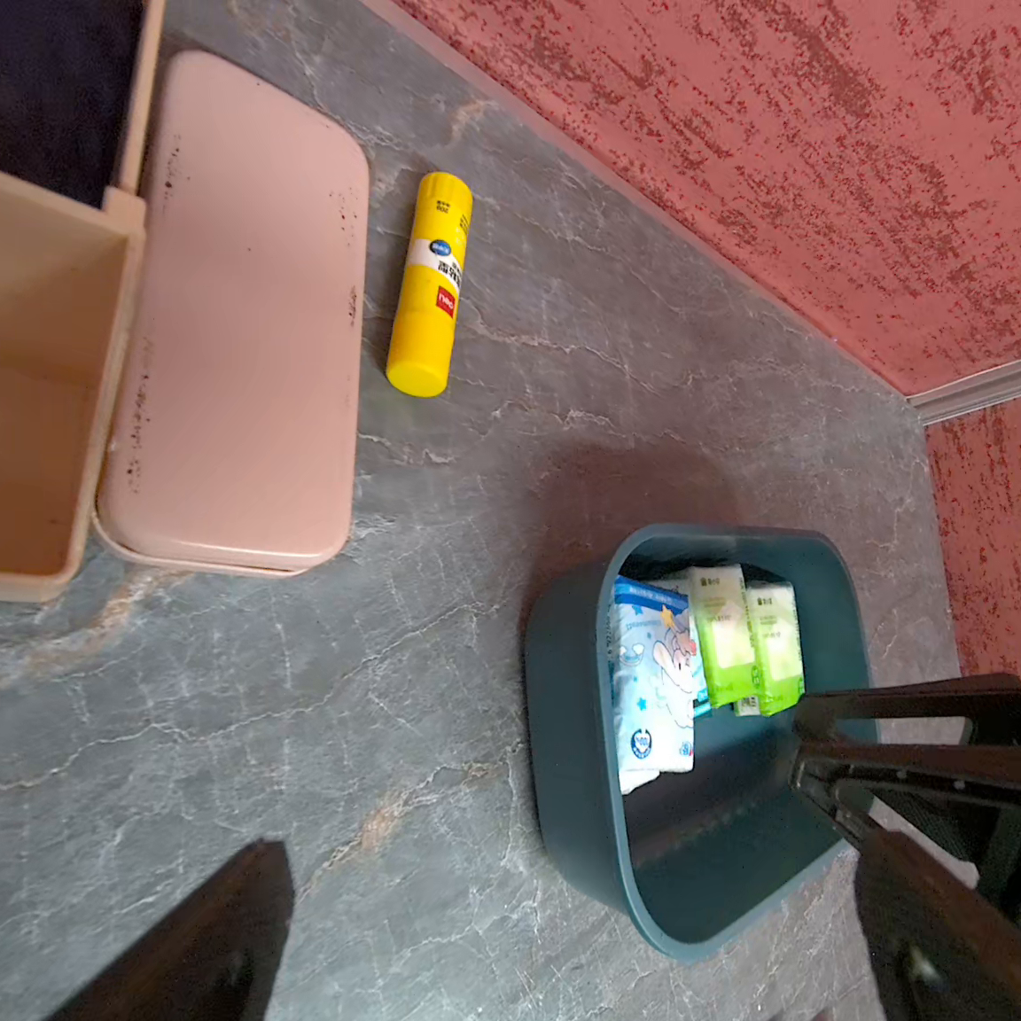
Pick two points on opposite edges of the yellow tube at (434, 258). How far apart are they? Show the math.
Physical size: about 10.0 cm
Opposite edges: (413, 395), (448, 174)
Size in the image = sqrt((448 - 413)^2 + (395 - 174)^2) = 224 px
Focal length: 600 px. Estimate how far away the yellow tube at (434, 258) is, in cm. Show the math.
Depth = focal length * physical size / size in the image = 600 * 10.0 / 224 = 26.8 cm
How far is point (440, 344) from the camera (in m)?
0.254
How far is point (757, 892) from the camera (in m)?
0.274
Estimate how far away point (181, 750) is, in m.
0.188
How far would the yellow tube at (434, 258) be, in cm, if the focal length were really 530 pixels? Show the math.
Depth = focal length * physical size / size in the image = 530 * 10.0 / 224 = 23.7 cm
